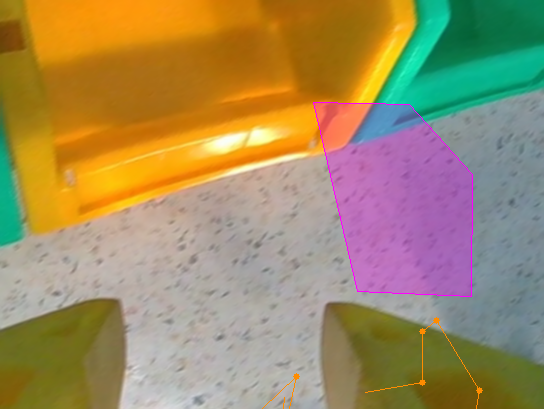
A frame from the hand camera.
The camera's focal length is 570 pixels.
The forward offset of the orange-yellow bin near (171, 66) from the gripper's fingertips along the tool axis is 5.5 inches.
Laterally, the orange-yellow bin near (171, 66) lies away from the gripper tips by 0.8 inches to the left.
